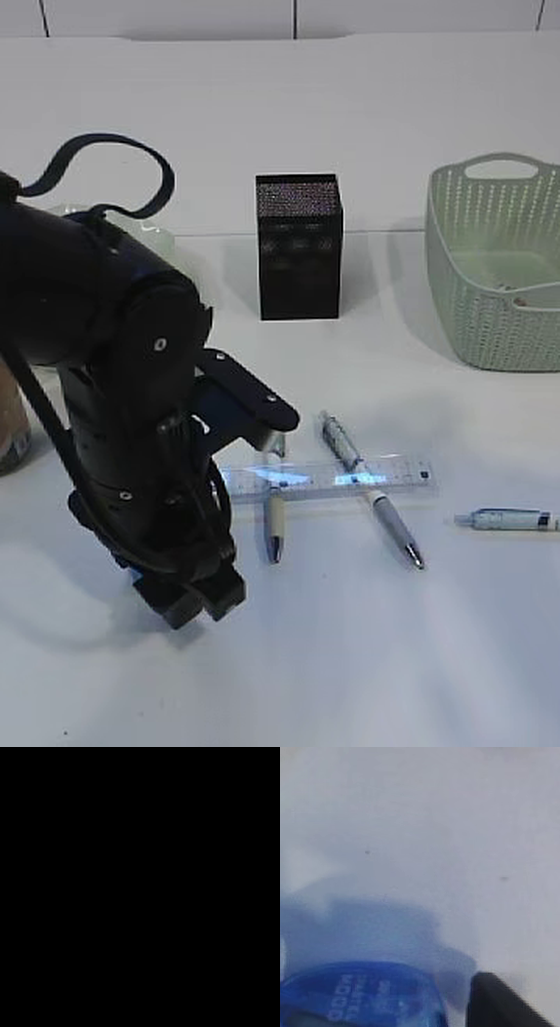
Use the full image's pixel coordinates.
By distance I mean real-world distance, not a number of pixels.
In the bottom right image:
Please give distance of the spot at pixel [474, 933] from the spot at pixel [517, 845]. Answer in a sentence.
It comes to 2.3 centimeters.

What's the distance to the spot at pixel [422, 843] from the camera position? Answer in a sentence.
I'd estimate 11.3 centimeters.

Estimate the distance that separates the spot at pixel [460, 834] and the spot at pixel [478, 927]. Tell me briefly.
approx 2.3 centimeters

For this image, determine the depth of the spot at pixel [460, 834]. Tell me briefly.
11.3 centimeters, roughly.

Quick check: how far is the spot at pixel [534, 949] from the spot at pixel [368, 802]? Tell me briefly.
Estimated: 5.3 centimeters.

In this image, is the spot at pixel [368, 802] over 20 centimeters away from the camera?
no

